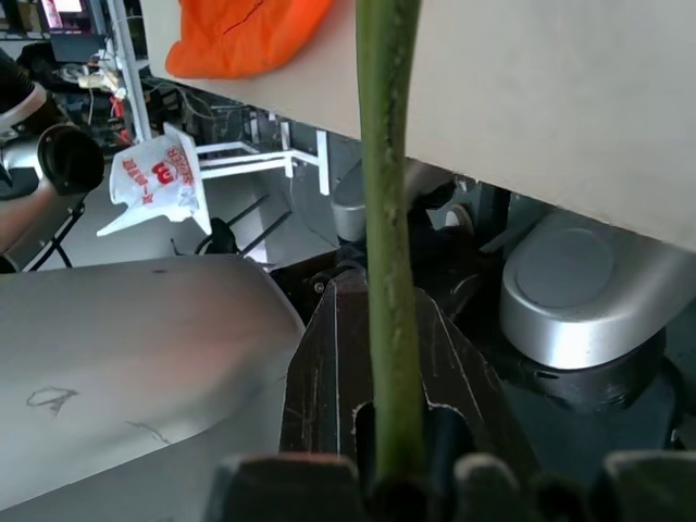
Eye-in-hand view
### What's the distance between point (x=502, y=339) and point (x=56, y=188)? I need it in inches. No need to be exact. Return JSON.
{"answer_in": 15}

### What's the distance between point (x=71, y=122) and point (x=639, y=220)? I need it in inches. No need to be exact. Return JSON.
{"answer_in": 16}

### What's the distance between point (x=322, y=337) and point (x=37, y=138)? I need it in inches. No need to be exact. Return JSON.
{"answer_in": 15}

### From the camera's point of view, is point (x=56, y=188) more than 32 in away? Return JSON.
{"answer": false}

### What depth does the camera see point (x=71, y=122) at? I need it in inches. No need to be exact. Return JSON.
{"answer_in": 14}

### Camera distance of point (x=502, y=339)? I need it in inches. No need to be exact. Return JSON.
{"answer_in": 12}

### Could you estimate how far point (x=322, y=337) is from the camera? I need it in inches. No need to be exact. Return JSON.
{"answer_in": 3}

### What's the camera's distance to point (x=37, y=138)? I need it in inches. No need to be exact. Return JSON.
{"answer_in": 13}

